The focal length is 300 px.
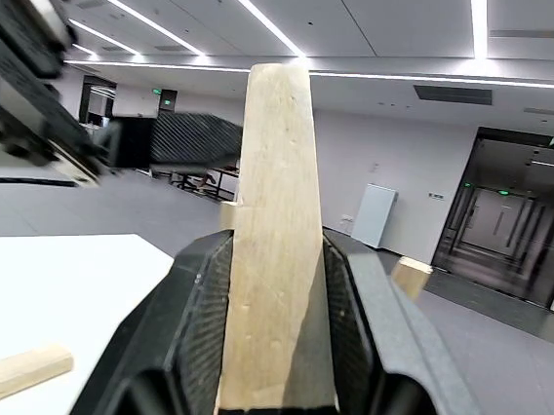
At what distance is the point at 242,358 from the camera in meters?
0.077

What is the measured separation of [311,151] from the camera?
4.36 inches

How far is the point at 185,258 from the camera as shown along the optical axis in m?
0.076

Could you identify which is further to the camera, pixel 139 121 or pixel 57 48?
pixel 139 121

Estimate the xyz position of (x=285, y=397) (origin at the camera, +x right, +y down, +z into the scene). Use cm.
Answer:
(0.2, 4.8, 7.3)

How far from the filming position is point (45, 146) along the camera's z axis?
0.333 feet

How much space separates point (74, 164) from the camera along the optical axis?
0.117 m

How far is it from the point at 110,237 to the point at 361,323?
788mm

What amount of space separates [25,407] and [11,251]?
376 mm

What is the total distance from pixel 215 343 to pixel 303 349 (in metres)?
0.024

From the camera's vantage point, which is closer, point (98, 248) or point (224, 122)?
point (224, 122)

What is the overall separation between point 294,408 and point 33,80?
0.124 meters

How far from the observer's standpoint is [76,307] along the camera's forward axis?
1.411 ft

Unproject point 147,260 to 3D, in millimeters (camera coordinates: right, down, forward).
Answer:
(-285, 118, 653)

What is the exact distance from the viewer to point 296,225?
0.095 m

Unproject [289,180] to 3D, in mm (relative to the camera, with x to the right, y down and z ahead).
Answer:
(4, -9, 103)

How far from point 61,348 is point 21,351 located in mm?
38

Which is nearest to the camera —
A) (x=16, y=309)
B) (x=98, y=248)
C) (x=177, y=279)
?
(x=177, y=279)

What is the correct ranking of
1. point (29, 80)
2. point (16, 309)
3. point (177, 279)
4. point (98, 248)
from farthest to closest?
point (98, 248), point (16, 309), point (29, 80), point (177, 279)

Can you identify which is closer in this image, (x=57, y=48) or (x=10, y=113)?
(x=10, y=113)

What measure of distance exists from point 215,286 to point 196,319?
0.043ft

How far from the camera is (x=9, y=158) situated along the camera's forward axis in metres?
0.097

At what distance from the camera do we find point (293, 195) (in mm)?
101
